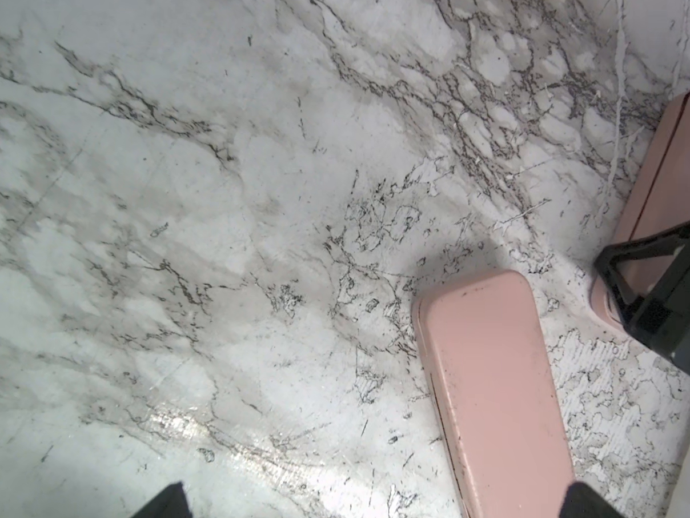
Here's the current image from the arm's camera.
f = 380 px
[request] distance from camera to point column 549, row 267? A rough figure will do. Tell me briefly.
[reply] About 25 cm.
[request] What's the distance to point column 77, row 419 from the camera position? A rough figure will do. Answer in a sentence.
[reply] I'd estimate 21 cm.
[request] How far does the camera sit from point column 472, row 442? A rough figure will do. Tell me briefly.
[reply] 21 cm.
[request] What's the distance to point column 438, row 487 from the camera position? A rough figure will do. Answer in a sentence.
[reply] The camera is 23 cm from point column 438, row 487.
